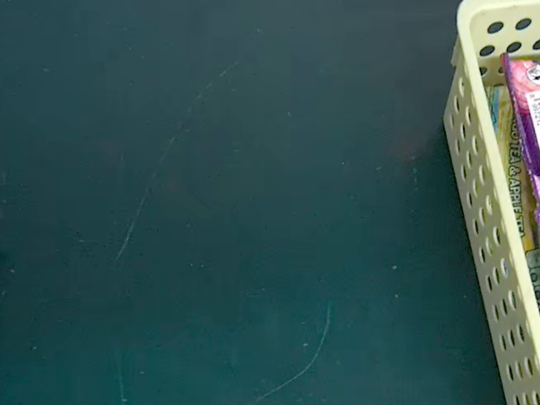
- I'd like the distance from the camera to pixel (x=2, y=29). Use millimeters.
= 365
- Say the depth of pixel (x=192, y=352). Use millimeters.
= 292
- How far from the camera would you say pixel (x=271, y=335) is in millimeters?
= 291
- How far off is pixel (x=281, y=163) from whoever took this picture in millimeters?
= 323
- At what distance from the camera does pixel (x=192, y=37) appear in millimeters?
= 355
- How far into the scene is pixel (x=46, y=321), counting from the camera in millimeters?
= 306
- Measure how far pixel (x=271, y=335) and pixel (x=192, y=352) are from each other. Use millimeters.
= 40
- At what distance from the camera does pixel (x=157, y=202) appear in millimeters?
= 322
